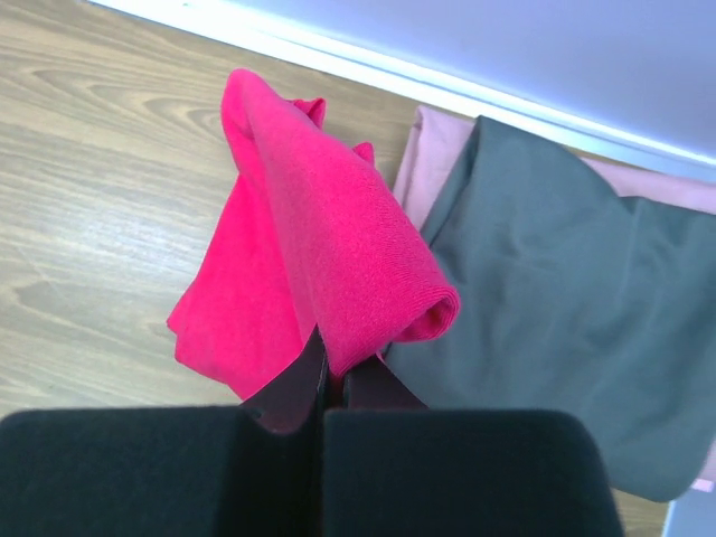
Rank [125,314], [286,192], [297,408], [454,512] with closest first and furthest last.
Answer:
1. [454,512]
2. [297,408]
3. [286,192]
4. [125,314]

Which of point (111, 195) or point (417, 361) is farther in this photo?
point (111, 195)

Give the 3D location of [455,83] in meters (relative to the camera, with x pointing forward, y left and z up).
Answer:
(0.356, -0.077, 0.153)

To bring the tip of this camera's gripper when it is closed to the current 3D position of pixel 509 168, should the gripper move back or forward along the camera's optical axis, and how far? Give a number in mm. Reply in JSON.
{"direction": "forward", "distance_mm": 124}

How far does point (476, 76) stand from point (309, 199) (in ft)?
0.919

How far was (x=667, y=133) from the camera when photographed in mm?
354

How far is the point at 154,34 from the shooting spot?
1.151 ft

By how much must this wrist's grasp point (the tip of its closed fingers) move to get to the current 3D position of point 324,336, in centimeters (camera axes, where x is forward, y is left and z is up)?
(-4.0, 0.3, 0.3)

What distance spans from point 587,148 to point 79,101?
41.8cm

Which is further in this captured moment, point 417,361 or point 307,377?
point 417,361

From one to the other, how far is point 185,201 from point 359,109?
0.158 m

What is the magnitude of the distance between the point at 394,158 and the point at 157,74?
202 millimetres

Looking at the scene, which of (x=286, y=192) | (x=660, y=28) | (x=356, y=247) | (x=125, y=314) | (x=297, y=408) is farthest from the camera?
(x=125, y=314)

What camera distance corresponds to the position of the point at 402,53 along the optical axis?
0.349 m

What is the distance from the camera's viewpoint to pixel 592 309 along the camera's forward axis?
293 millimetres

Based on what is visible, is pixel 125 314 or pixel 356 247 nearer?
pixel 356 247

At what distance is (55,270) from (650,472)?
0.460m

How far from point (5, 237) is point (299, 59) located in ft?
0.894

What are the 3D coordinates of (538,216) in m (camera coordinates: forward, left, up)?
(0.283, -0.115, 0.035)

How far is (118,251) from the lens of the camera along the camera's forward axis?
34.5 cm

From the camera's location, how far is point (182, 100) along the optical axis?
350mm

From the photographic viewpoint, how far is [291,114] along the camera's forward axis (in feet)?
0.605

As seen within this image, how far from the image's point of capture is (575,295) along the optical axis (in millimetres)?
292

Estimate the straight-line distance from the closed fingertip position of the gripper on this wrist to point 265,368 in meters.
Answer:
0.137

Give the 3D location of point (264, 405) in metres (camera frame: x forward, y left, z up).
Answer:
(0.079, 0.017, -0.024)

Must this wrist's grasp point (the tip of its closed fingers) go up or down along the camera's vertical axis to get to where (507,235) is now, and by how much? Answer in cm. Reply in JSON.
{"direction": "up", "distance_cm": 4.3}

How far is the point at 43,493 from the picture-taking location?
0.030 metres
